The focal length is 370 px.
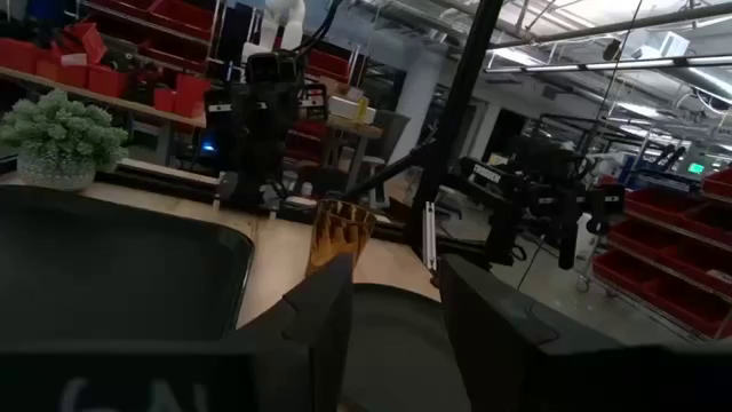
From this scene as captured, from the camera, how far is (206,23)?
11.500ft

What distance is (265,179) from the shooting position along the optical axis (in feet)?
2.464

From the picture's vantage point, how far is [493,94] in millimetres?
5367

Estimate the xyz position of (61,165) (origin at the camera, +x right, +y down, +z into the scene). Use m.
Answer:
(-0.456, -0.066, 0.543)

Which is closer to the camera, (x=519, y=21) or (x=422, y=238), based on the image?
(x=422, y=238)

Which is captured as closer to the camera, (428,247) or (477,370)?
(477,370)

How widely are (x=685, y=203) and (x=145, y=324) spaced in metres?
4.355

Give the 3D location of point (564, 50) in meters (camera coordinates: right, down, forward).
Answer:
(2.819, -2.290, 5.291)

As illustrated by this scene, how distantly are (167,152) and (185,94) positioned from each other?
2.483 ft

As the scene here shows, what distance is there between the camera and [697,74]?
4.731 metres

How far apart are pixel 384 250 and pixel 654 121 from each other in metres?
6.099

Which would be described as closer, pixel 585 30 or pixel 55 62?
pixel 55 62

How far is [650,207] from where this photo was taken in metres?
3.525

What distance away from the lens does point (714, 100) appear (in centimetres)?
486.6

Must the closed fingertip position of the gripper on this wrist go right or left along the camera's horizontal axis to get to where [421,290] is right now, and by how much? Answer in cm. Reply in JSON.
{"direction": "right", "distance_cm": 8.3}

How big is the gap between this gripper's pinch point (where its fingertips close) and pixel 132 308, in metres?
0.370

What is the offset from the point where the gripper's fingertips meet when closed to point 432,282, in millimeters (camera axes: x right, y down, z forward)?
(112, 119, 598)

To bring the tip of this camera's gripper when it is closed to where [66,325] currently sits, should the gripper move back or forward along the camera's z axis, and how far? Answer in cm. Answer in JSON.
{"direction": "forward", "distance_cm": 21.3}

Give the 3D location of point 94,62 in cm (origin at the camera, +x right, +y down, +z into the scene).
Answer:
(-142.9, -76.7, 190.5)

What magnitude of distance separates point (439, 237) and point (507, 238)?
18.0cm

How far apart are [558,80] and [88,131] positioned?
5980mm

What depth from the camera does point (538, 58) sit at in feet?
17.583

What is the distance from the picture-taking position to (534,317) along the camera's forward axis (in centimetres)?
6.8

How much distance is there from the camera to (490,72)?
5.356 m

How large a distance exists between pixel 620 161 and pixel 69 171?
18.598ft

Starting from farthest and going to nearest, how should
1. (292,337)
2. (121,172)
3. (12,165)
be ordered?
(121,172)
(12,165)
(292,337)

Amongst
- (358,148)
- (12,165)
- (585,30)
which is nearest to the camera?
(12,165)
